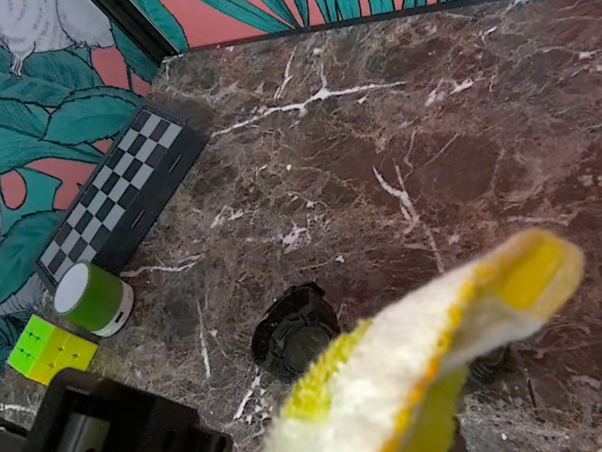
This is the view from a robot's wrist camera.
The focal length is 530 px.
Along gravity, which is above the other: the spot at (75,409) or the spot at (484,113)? spot at (75,409)
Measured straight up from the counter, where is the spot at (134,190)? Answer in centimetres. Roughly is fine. 4
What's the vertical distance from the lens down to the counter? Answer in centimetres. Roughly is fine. 33
